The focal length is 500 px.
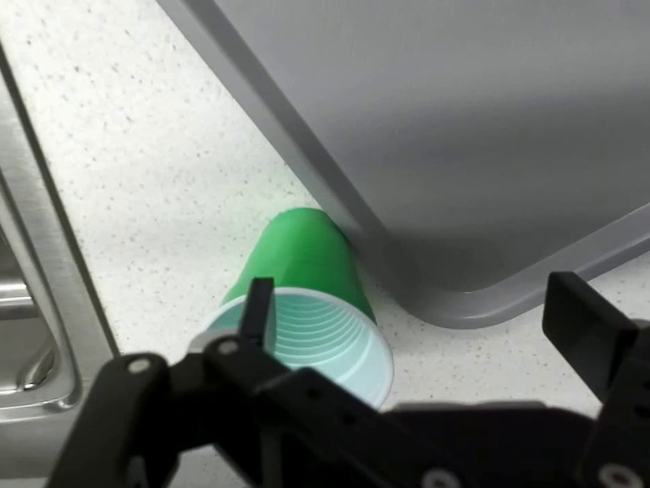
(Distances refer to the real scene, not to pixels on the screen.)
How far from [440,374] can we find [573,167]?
0.18 metres

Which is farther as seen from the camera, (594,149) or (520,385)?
(520,385)

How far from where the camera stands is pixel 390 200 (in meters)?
0.31

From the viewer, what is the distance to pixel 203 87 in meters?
0.28

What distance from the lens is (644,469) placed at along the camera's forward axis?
7.1 centimetres

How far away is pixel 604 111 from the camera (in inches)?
11.23

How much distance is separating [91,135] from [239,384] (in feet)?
0.82

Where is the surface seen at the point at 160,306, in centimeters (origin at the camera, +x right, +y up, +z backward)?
(-11.8, -4.5, -35.8)

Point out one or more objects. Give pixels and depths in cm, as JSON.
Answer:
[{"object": "green cup", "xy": [304, 251], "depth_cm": 25.0}]

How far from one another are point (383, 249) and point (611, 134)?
0.15m

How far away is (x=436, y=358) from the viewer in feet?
1.24

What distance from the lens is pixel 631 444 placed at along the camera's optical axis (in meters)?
0.08

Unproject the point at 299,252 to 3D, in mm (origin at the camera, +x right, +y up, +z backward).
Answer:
(-13, -4, -247)

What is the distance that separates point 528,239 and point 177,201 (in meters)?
0.23

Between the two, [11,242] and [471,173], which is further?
[11,242]

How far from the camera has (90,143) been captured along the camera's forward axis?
29.9cm

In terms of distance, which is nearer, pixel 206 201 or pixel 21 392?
pixel 206 201

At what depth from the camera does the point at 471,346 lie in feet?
1.22
